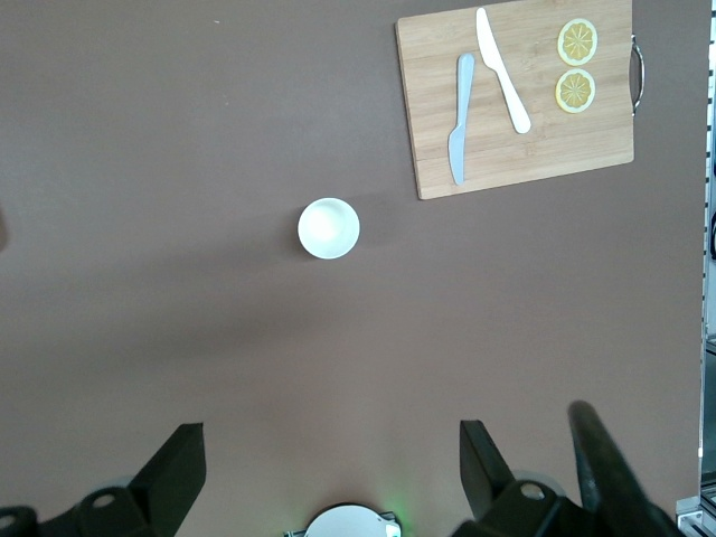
- camera depth of the spot at x=657, y=101 (centimetres): 63.3
- depth at the spot at x=279, y=245 (centimetres): 61.7
- the spot at x=460, y=284 distance to camera (centimetres): 66.1
